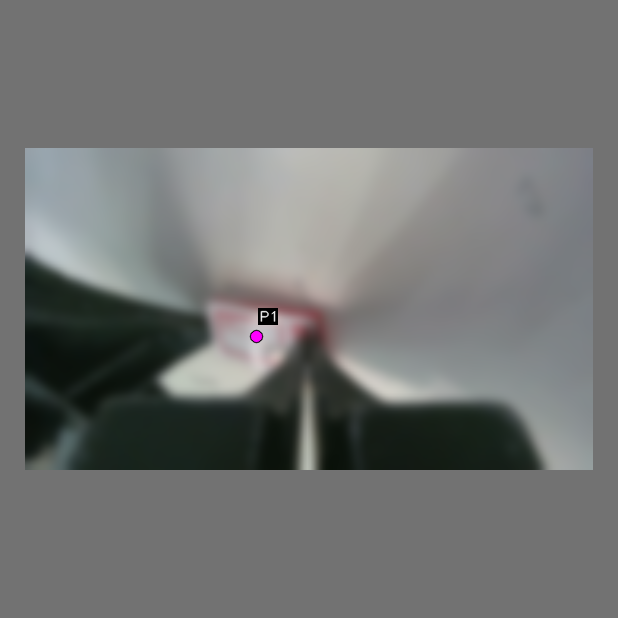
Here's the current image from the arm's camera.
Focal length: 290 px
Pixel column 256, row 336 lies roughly 33 millimeters from the fingertips.
